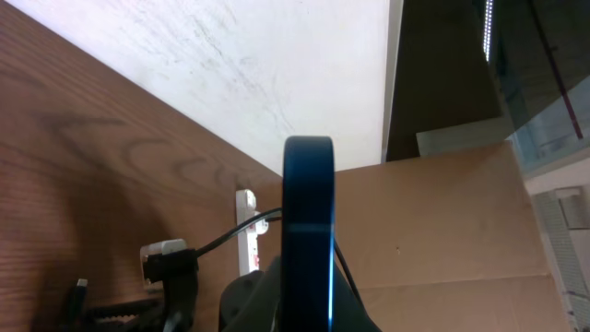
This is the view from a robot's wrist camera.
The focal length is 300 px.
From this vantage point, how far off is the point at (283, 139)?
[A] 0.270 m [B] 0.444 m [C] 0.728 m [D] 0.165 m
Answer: [C] 0.728 m
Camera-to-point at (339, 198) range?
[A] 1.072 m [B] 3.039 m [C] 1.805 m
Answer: [A] 1.072 m
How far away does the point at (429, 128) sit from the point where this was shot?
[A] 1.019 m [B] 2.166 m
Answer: [A] 1.019 m
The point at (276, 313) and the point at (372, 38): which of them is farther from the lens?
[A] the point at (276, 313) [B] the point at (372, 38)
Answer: [B] the point at (372, 38)
